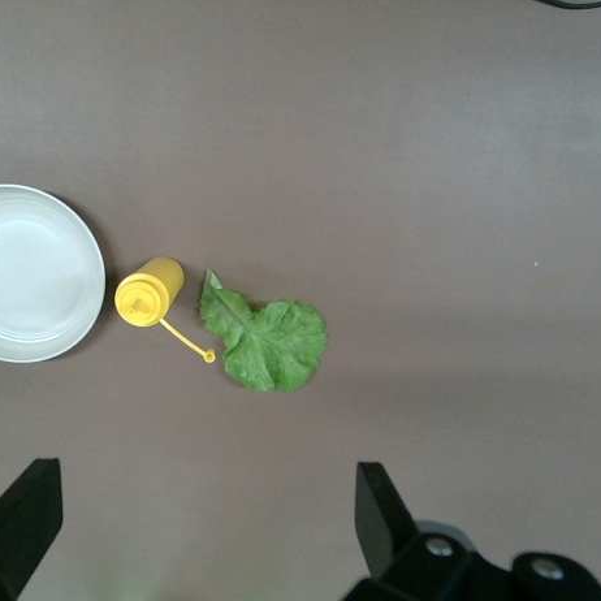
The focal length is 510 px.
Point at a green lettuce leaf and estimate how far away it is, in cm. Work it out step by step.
Position in the image: (276, 341)
Edge pixels: (203, 320), (317, 359)
Span in the image = sqrt((317 - 203)**2 + (359 - 320)**2) = 120 px
Physical span ~ 14.0 cm
Distance = focal length * physical span / span in the image = 510 * 14.0 / 120 = 59.5 cm
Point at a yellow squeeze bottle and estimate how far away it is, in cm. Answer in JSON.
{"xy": [146, 294], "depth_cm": 42.4}
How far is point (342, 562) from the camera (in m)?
0.650
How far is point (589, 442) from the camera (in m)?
0.622
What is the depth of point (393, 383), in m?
0.603
